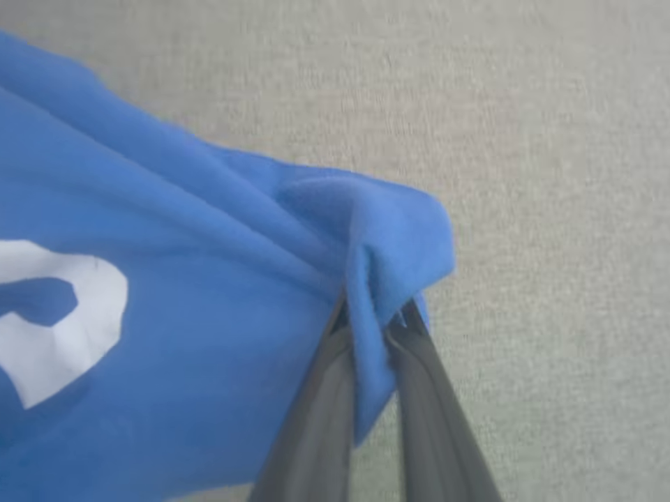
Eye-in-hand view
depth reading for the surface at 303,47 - 0.164 metres
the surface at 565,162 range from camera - 0.157 metres
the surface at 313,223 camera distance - 0.134 metres
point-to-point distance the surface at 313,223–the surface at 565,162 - 0.126 metres
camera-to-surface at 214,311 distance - 0.132 metres
